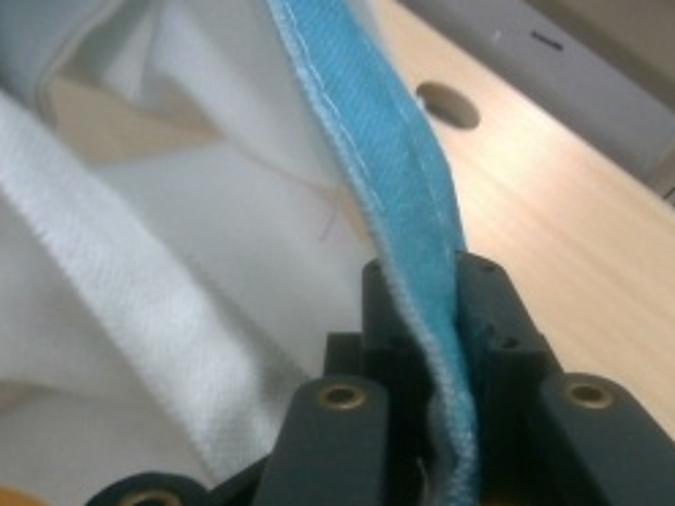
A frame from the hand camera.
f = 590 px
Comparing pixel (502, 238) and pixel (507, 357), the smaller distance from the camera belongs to pixel (507, 357).
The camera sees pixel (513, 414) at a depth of 7.5 centimeters.
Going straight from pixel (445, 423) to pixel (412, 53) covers 40.2 centimeters.
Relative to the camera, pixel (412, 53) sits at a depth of 43.9 centimeters.
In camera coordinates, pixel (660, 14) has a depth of 138.9 centimeters.
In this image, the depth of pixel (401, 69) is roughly 41.8 centimeters.
